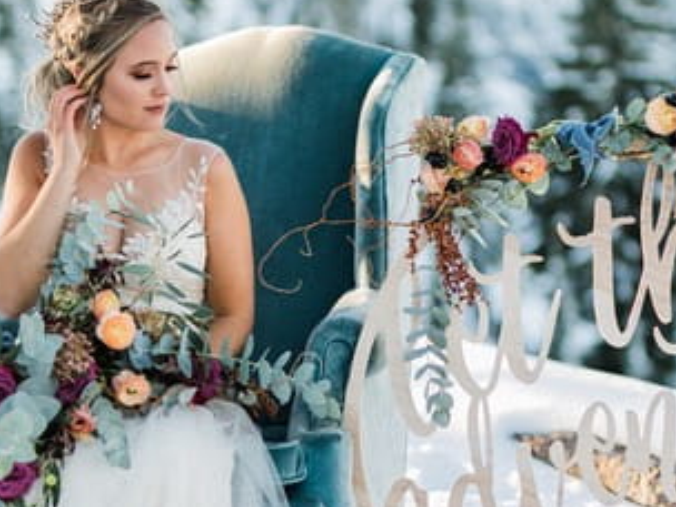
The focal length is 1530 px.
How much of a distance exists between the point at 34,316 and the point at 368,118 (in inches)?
32.8

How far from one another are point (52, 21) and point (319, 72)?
0.61m

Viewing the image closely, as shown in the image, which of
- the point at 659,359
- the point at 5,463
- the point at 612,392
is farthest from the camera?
the point at 659,359

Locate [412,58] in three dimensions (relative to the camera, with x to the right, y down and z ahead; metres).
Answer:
(0.14, -0.37, 2.96)

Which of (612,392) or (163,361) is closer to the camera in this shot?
(163,361)

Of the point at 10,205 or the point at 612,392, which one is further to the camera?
the point at 612,392

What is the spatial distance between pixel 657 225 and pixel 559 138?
211mm

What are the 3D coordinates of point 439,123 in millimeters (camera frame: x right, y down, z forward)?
(162, -207, 2444)

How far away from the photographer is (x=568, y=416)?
383 centimetres

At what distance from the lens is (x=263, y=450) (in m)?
2.45

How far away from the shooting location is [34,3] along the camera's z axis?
13.1 meters

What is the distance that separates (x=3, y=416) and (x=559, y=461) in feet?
2.99

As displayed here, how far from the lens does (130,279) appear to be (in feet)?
8.10

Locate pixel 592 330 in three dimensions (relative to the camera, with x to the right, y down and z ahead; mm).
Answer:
(1976, 594, 11766)

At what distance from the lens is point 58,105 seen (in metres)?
2.52

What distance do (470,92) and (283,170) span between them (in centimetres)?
963

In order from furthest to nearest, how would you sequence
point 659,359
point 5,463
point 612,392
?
point 659,359
point 612,392
point 5,463

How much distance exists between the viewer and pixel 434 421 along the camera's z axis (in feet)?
8.10

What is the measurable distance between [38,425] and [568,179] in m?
9.59

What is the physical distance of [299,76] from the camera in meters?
3.08

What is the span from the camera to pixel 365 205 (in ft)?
9.40

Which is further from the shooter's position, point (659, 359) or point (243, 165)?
point (659, 359)

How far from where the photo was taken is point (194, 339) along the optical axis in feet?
8.33
